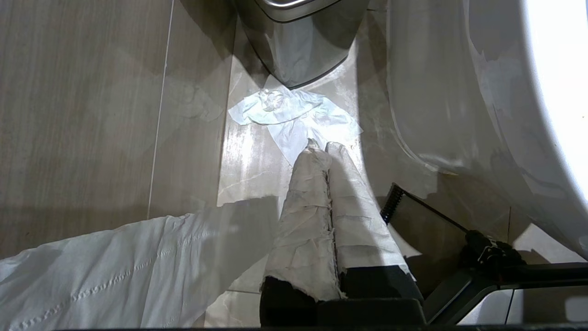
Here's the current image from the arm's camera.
Identify whichever of the spot at (364,87) and the spot at (565,168) lies farther from the camera. Answer in a sentence.

The spot at (364,87) lies farther out.

What distance separates the spot at (285,153) from the camera (millimetres)? Roughly is fine. Answer in a sentence.

It's 636 millimetres away.

Need to know the nearer one: the spot at (170,32) or the spot at (571,195). Tell me briefly.

The spot at (571,195), by the look of it.

How far off is the spot at (258,147) from whoever took this picture (millimetres)? Roughly is fine. Tell me briefly.

639 millimetres, roughly.

